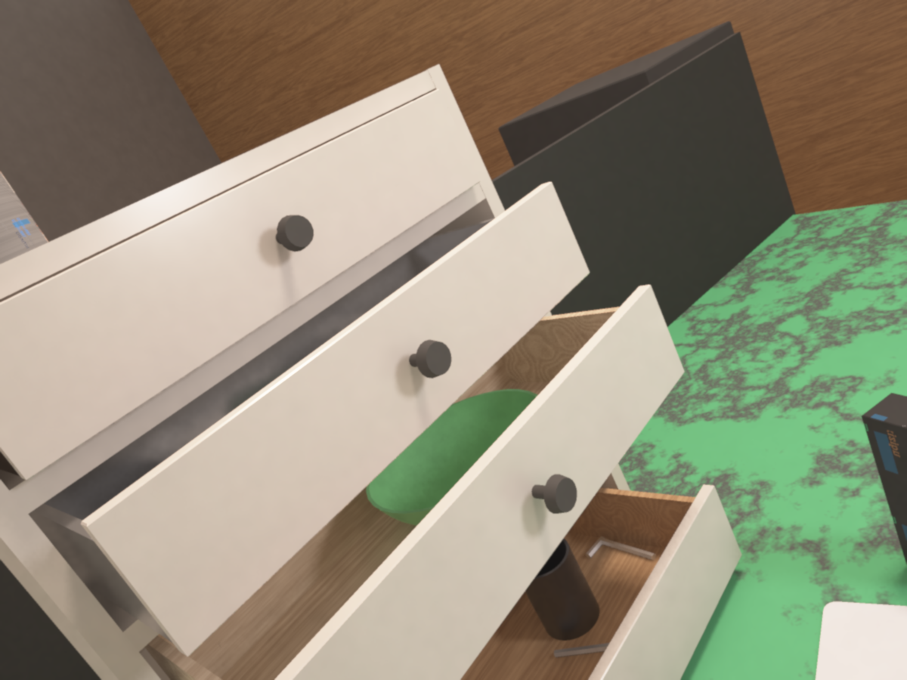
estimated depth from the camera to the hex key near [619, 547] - 82.1 cm
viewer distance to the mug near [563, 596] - 71.7 cm
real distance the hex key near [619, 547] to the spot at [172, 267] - 60.4 cm
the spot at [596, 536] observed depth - 86.3 cm
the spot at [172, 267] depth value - 47.1 cm
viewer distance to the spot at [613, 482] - 81.8 cm
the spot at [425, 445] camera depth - 67.8 cm
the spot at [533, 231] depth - 60.9 cm
